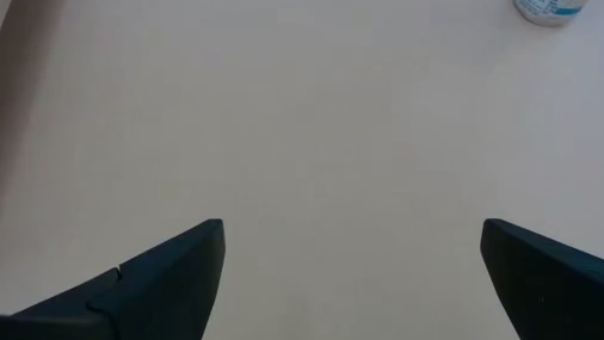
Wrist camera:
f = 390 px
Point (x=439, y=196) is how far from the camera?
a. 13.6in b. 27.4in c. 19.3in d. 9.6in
d.
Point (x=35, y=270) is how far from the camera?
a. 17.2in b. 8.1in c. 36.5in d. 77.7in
b.
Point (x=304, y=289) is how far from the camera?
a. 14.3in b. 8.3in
b.
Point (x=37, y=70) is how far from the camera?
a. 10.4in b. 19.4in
a.
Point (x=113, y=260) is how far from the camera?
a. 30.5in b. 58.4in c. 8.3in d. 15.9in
c.
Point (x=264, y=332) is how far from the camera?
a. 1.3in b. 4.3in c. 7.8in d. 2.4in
c.
